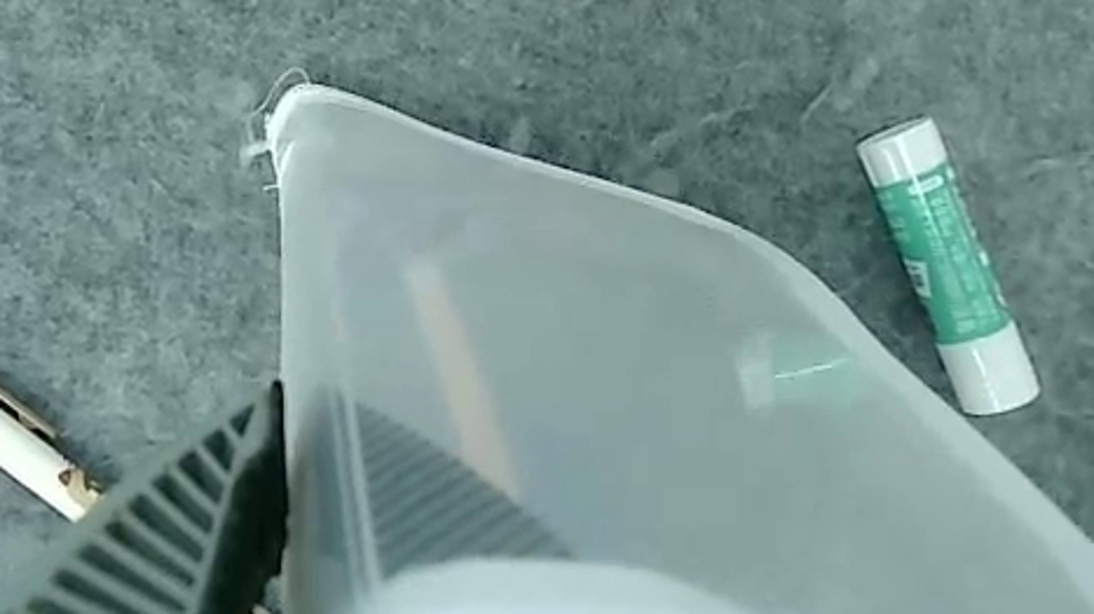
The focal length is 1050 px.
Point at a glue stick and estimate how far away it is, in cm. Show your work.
Pixel: (947, 265)
Endpoints: (892, 128), (1006, 410)
Apparent size = √((1006 - 892)² + (410 - 128)²) = 304 px
True size ≈ 7.7 cm
Depth = focal length × true size / apparent size = 1050 × 7.7 / 304 = 26.6 cm
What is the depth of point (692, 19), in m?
0.256
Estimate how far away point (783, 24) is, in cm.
25.7
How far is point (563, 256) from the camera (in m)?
0.252
